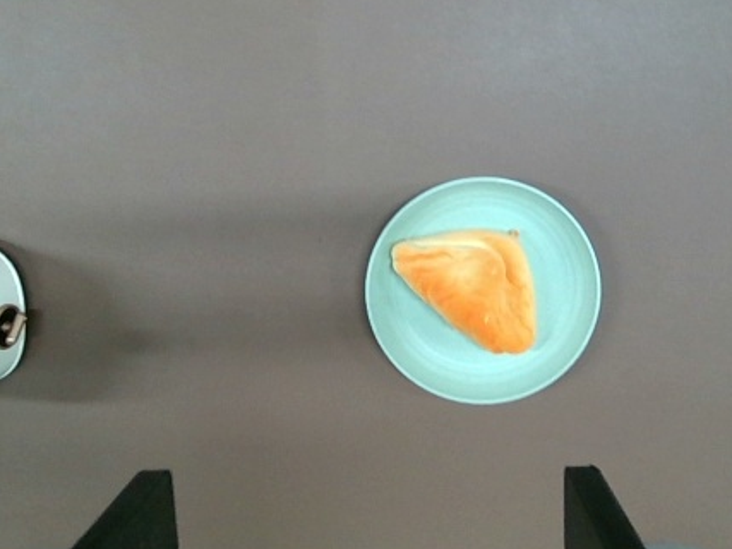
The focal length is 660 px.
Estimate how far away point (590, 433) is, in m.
0.61
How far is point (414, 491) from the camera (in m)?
0.63
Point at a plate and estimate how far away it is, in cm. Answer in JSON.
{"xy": [427, 350], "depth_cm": 58.7}
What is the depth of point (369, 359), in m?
0.61
